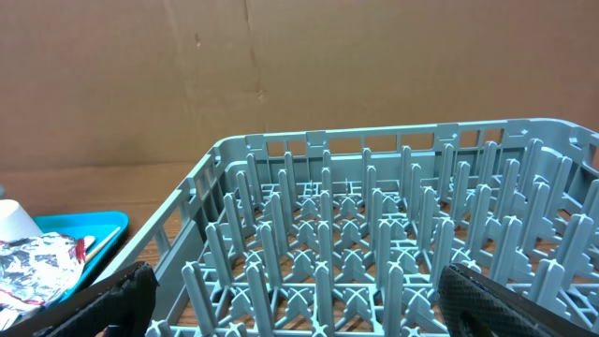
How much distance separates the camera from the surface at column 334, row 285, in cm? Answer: About 29.7 cm
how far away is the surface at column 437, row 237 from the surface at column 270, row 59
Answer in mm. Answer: About 425 mm
